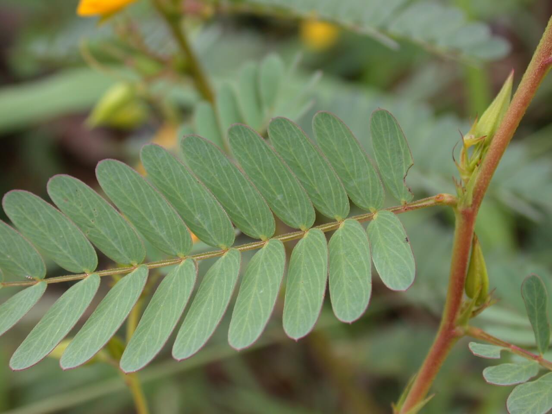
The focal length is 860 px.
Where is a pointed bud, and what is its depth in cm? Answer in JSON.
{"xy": [493, 113], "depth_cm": 10.4}
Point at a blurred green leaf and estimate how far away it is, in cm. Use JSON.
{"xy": [510, 373], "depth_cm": 10.7}
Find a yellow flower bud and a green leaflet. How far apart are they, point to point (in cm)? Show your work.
Yellow flower bud: pixel (477, 274), depth ≈ 10.8 cm
Green leaflet: pixel (159, 316), depth ≈ 10.7 cm
Gap in the image plane ≈ 4.0 cm
Depth gap = 10.8 - 10.7 = 0.1 cm
Distance = √(gap in the image plane² + depth gap²) = √(4.0² + 0.1²) = 4.0 cm
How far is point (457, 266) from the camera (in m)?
0.11
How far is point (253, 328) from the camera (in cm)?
10.2
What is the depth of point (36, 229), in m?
0.11
